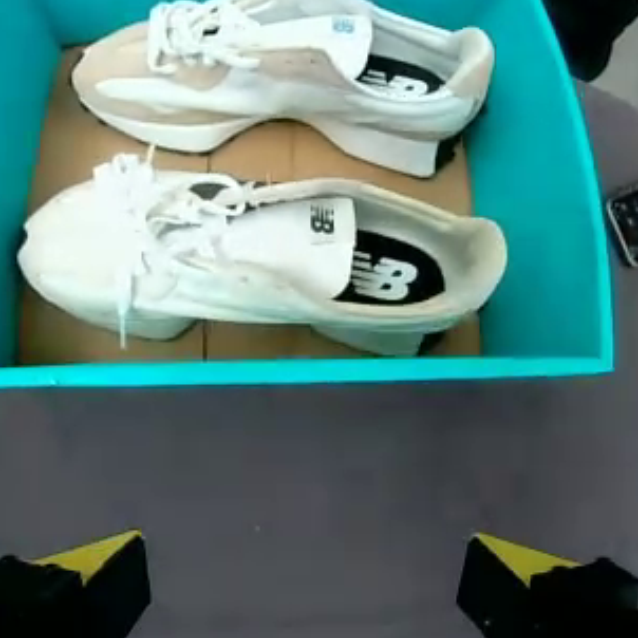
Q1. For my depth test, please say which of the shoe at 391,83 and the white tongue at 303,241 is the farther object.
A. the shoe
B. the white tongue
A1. A

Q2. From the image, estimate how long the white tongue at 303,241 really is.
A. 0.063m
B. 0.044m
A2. A

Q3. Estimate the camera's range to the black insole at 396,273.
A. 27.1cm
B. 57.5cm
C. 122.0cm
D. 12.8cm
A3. A

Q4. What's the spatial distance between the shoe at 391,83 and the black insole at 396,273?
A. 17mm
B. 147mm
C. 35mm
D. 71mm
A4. B

